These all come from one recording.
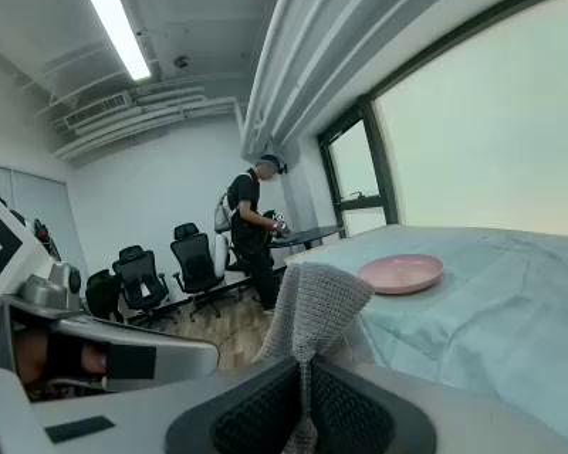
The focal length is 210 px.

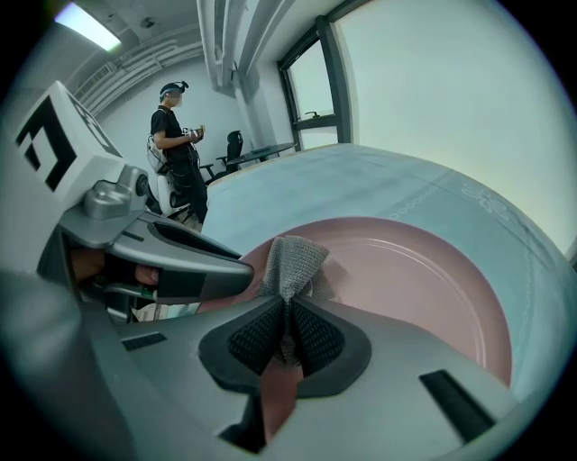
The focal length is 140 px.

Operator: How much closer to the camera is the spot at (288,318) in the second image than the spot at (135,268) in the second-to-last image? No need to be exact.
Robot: 2.3 metres
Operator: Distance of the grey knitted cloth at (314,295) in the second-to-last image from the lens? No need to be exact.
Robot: 0.1 metres
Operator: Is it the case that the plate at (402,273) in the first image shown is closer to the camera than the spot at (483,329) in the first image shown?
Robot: No
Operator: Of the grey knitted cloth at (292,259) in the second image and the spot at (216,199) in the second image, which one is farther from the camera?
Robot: The spot at (216,199) in the second image
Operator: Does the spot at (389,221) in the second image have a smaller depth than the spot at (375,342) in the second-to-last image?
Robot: Yes
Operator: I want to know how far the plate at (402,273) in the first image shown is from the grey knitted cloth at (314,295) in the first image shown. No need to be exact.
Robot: 0.6 metres
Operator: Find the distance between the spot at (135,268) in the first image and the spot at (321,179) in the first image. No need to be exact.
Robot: 2.6 metres
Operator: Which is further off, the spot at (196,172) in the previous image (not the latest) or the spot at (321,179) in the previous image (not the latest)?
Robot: The spot at (196,172) in the previous image (not the latest)
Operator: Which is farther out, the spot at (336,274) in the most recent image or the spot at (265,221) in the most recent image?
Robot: The spot at (265,221) in the most recent image
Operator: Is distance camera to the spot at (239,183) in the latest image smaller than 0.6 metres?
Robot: Yes
